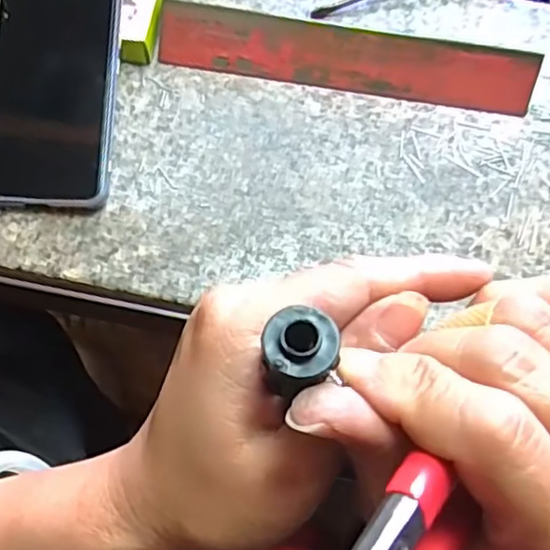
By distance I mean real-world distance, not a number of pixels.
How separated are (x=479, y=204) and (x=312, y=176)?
0.329 feet

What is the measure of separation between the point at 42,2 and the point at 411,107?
235 millimetres

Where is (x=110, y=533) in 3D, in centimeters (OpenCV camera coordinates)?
(-5.1, 8.0, 18.5)

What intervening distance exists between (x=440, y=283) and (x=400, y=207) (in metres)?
0.20

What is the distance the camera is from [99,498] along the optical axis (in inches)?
7.48

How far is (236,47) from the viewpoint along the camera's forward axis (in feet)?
1.32

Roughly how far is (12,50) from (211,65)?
0.393ft

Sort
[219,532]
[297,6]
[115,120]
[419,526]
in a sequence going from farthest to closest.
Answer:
[297,6] > [115,120] > [219,532] > [419,526]

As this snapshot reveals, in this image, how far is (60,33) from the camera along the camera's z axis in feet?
1.27

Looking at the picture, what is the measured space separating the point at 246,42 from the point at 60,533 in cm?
31.3

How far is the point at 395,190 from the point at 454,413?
0.27 meters

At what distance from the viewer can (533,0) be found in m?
0.46

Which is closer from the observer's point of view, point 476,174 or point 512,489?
point 512,489

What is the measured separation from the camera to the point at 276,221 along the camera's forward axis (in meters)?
0.37

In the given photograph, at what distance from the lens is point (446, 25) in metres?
0.44

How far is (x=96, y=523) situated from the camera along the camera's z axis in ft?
0.61

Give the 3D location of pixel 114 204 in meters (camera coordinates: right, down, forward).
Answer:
(-0.095, -0.041, 0.367)

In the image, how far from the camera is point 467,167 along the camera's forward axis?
0.39m

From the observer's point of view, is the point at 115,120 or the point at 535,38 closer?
the point at 115,120

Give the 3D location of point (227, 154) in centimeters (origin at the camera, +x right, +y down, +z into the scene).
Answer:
(-2.9, -7.3, 38.7)

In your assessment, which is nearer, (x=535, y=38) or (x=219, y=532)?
(x=219, y=532)

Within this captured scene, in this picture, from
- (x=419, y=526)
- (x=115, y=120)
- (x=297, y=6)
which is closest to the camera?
(x=419, y=526)

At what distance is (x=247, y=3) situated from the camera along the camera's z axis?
1.428 ft
